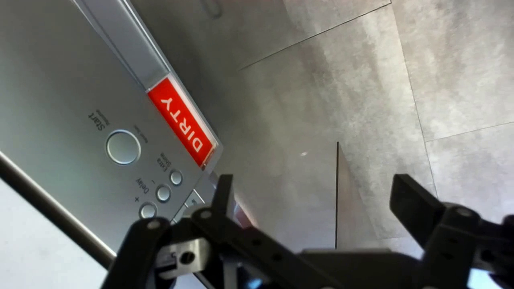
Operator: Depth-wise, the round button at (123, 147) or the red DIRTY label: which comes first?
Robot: the round button
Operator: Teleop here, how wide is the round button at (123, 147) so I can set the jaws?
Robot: 2.0 centimetres
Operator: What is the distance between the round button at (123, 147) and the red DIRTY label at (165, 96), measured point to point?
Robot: 6.5 centimetres
